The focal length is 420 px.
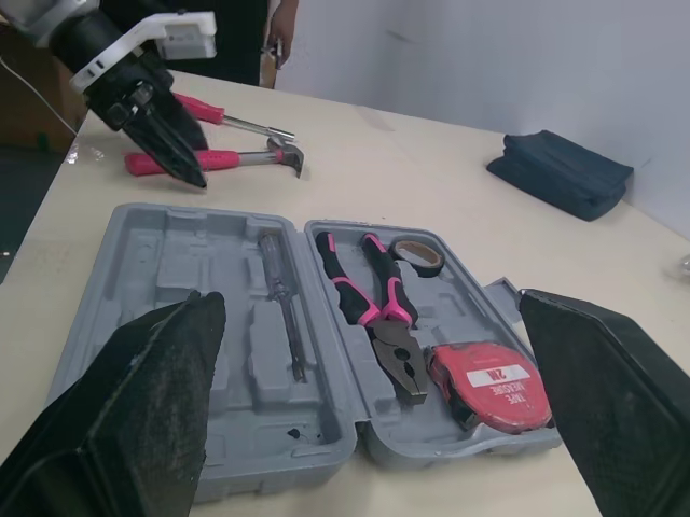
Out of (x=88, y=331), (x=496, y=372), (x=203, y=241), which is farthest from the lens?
(x=203, y=241)

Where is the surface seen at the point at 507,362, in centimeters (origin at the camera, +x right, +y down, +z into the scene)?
(9.3, 6.0, 24.4)

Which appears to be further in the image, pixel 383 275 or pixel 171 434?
pixel 383 275

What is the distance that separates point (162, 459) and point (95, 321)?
0.168m

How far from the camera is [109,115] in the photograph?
328 mm

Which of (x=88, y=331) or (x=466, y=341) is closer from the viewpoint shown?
(x=88, y=331)

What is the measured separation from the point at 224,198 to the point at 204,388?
30.4 cm

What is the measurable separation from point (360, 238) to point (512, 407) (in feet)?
0.573

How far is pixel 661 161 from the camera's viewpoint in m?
0.688

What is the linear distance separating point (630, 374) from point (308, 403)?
16.0 centimetres

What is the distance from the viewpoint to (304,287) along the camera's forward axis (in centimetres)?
26.1

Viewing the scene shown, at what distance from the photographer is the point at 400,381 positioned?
0.222 meters

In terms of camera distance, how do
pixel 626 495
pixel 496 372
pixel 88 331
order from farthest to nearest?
pixel 496 372
pixel 88 331
pixel 626 495

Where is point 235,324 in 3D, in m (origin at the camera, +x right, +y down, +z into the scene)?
(-0.060, 0.037, 0.233)

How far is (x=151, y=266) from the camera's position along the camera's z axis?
0.261m

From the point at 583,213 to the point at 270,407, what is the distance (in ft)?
1.802

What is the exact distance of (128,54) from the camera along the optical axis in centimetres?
31.8

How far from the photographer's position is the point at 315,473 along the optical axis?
0.561 feet

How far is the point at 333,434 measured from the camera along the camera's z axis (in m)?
0.187

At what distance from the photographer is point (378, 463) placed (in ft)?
0.641

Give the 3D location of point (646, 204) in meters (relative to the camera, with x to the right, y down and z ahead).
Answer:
(0.503, -0.089, 0.706)

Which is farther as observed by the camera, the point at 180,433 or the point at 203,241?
the point at 203,241
